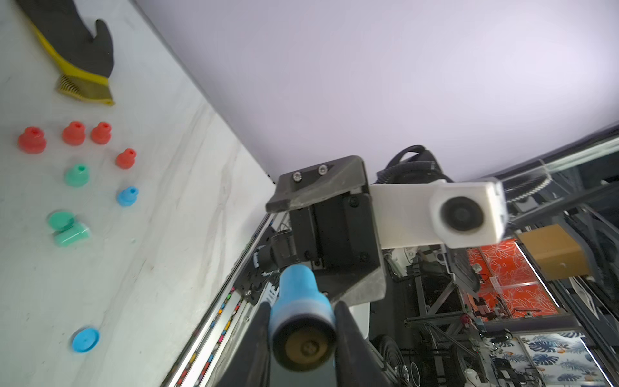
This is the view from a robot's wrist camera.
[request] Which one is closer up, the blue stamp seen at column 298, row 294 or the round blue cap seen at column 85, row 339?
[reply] The blue stamp.
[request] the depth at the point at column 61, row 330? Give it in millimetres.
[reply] Around 282 millimetres.
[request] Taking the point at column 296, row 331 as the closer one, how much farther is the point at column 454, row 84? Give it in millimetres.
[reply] Around 446 millimetres.
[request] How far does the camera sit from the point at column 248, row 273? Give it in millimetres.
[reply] Around 522 millimetres.
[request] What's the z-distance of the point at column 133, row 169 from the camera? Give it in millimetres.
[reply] Around 423 millimetres.
